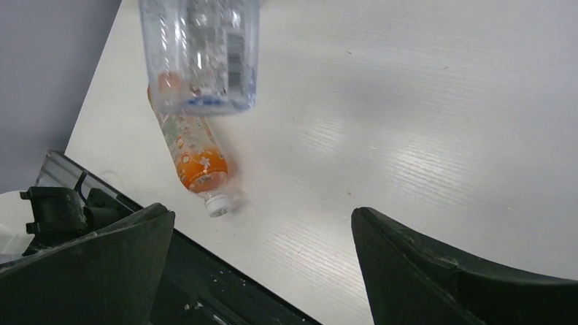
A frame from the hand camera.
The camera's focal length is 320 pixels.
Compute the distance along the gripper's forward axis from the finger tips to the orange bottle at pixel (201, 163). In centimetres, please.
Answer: 17.5cm
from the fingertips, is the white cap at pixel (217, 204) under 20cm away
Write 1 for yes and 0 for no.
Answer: 0
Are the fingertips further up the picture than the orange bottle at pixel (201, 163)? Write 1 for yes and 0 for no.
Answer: 0
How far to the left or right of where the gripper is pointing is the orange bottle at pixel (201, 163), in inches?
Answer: left by 3.0in
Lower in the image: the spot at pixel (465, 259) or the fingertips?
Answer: the spot at pixel (465, 259)
